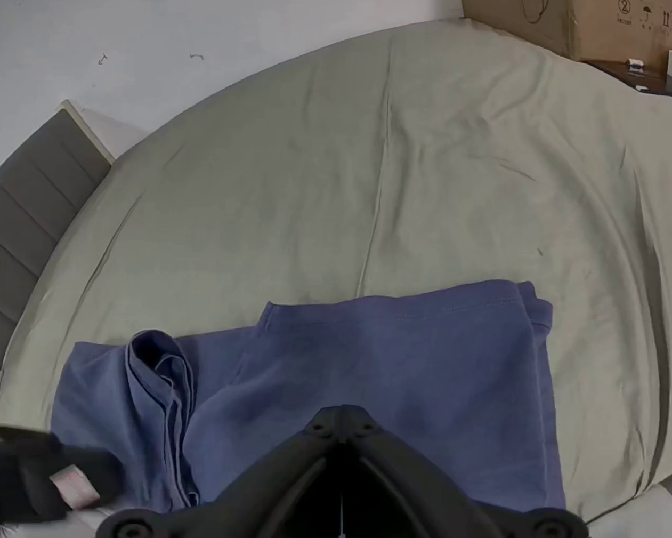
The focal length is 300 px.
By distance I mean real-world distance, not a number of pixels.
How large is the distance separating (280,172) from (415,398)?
306 millimetres

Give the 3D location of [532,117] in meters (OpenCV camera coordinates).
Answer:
(0.229, -0.181, 0.279)

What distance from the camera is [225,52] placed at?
83.5 centimetres

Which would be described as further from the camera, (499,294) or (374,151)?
(374,151)

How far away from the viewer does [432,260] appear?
0.699 ft

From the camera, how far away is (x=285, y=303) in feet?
0.771

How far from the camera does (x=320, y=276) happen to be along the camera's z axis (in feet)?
0.787

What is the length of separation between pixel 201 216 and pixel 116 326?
0.584ft

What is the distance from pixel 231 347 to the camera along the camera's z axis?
8.84 inches

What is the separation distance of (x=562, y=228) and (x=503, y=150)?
0.370 feet

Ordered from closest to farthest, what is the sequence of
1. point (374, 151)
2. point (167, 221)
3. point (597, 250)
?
point (597, 250) < point (374, 151) < point (167, 221)

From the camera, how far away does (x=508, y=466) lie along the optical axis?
0.115 meters

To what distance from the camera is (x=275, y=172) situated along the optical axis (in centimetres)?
36.7

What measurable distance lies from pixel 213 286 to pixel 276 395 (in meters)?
0.143

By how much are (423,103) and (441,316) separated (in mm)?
322

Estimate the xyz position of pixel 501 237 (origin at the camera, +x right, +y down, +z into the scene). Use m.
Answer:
(0.123, -0.025, 0.205)

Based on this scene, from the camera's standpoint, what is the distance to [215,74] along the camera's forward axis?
0.894 meters

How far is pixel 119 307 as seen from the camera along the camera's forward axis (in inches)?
12.78

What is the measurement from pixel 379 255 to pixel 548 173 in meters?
0.178

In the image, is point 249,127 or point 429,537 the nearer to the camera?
point 429,537

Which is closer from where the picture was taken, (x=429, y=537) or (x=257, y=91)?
(x=429, y=537)

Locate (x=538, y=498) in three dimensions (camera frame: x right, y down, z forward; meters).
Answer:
(0.101, 0.112, 0.098)

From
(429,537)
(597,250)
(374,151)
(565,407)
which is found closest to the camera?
(429,537)
